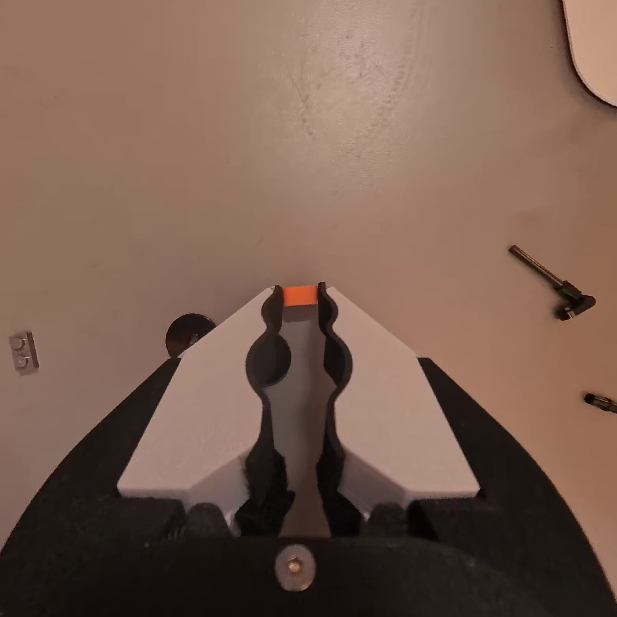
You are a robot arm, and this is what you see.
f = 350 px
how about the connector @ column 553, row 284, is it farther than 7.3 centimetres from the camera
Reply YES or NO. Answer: YES
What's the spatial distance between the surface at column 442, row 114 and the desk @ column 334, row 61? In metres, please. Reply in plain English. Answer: The distance from the surface at column 442, row 114 to the desk @ column 334, row 61 is 0.054 metres.
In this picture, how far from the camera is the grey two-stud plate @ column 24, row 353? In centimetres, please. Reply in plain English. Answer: From the lens, the grey two-stud plate @ column 24, row 353 is about 15.1 centimetres away.
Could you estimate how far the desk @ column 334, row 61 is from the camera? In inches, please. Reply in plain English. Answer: From the viewpoint of this photo, the desk @ column 334, row 61 is 6.5 inches away.
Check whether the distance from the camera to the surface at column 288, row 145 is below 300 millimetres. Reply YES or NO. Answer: YES
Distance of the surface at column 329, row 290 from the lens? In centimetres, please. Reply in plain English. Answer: The surface at column 329, row 290 appears at a camera distance of 12.8 centimetres.
